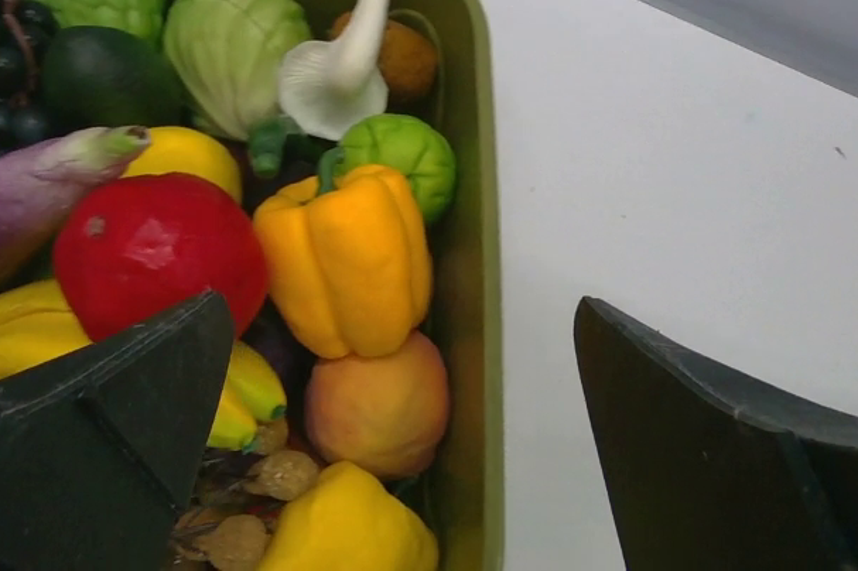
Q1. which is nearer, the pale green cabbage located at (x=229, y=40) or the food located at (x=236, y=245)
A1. the food

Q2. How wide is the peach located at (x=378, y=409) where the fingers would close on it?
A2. 6.9 cm

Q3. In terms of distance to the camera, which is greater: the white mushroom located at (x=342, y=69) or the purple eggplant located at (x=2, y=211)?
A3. the white mushroom

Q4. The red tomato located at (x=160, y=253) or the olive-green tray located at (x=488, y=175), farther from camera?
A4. the olive-green tray

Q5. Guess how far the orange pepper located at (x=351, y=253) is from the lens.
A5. 24.7 cm

